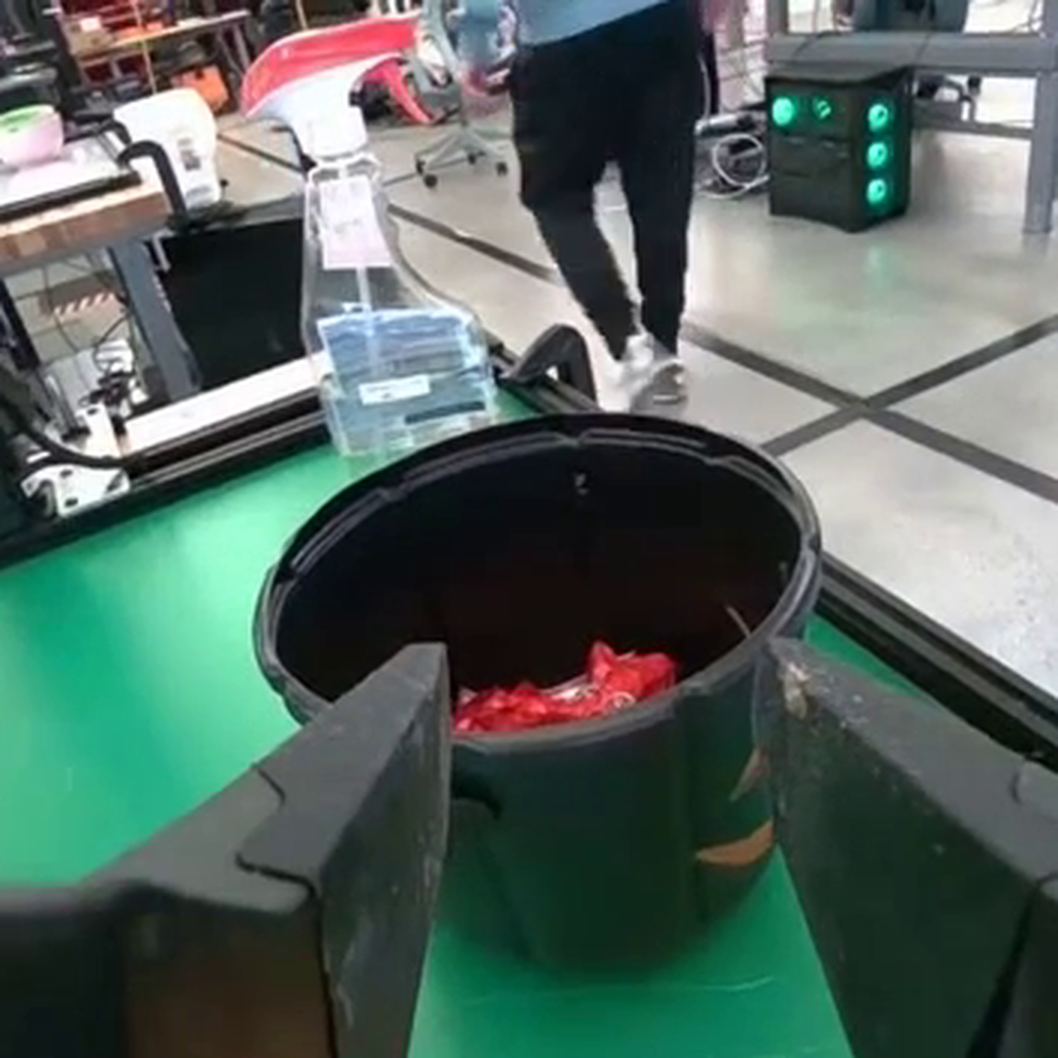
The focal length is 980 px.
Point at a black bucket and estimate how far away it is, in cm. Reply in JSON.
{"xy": [558, 534], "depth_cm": 39.5}
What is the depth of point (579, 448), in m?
0.378
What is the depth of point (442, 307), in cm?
56.8
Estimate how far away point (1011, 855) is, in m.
0.061
